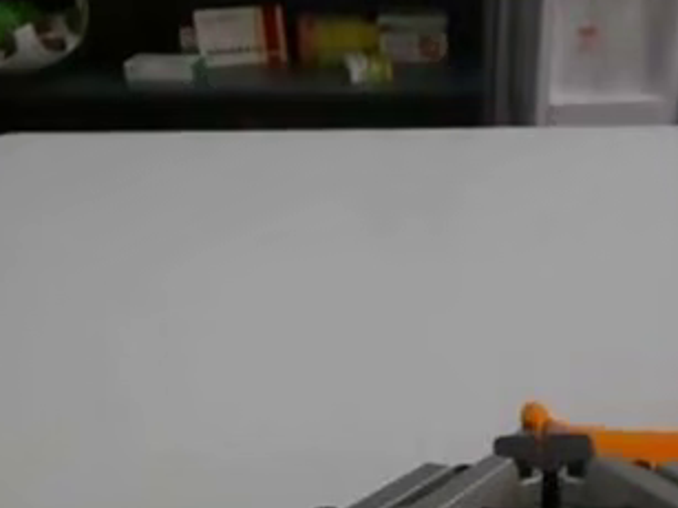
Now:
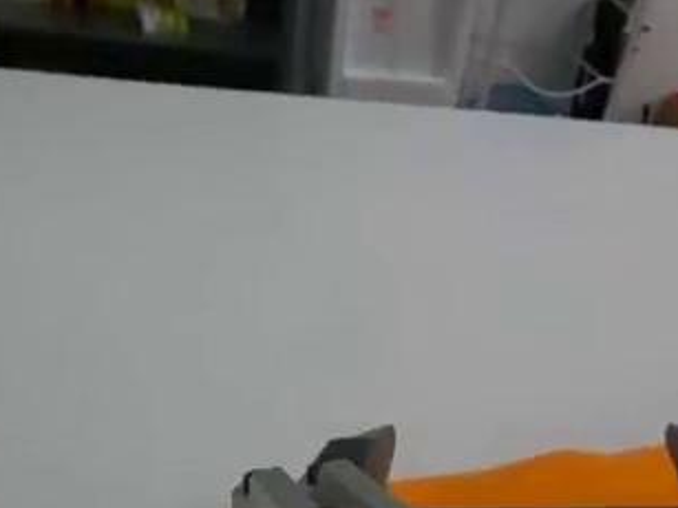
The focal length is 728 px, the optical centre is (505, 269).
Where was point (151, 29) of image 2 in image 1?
[358, 79]
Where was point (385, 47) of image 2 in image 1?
[592, 68]
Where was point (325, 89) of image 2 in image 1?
[531, 120]
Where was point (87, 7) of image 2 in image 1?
[301, 65]
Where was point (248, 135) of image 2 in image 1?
[482, 184]
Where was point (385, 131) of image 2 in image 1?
[651, 162]
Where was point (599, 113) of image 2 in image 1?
out of view
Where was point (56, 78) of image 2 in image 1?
[261, 135]
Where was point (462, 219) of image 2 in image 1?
out of view
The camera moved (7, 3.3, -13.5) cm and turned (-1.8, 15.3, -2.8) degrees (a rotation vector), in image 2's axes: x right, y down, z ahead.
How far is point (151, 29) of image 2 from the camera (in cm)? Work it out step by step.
Match in image 1: (358, 79)
Lens distortion: small
Corrected for the turn = (358, 79) rotated by (1.8, -15.3, 2.8) degrees = (148, 22)
Disparity in y = 22 - 29 = -7 px, too small to triangulate
Depth: about 143.5 cm
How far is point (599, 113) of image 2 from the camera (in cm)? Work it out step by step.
Match in image 1: out of view, so can't triangulate
Depth: about 187.8 cm
